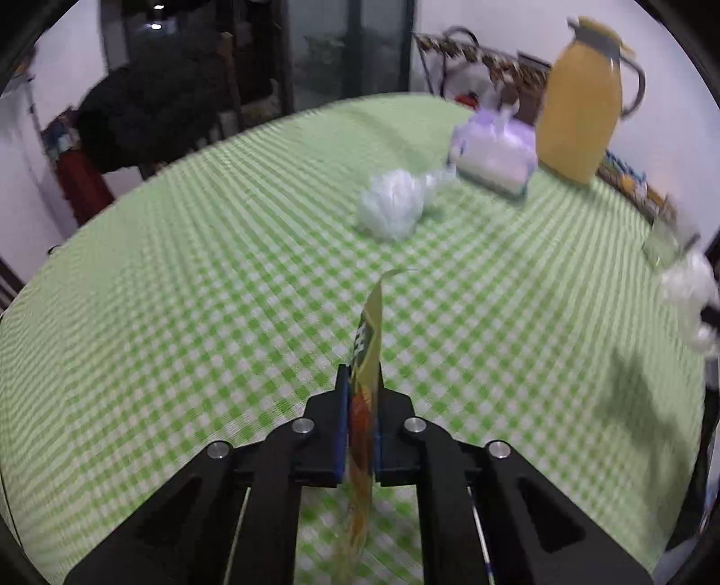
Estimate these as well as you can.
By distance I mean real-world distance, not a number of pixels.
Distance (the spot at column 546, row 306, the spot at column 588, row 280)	9 centimetres
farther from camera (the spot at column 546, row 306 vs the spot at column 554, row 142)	the spot at column 554, row 142
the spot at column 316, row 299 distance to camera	18 centimetres
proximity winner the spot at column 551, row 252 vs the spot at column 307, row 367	the spot at column 307, row 367
